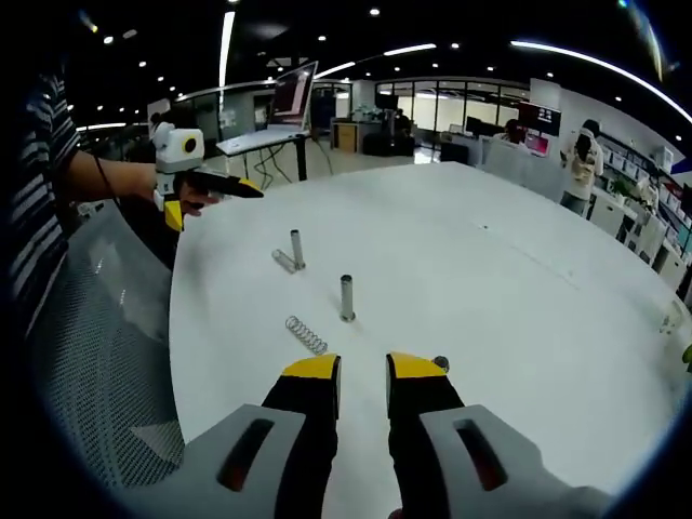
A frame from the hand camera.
| the point at <541, 220> depth value (cm) | 52 |
| far object the point at <276, 209> vs the point at <542, 210> | point at <542, 210> |
| distance from camera to the point at <474, 130> (cm) | 399 |
| greater camera distance (the point at <503, 362>, the point at <257, 229>) | point at <257, 229> |
| real distance the point at <541, 220> to the point at <503, 362> (cm) | 56 |
| camera range to the point at <423, 235> (cm) | 41 |
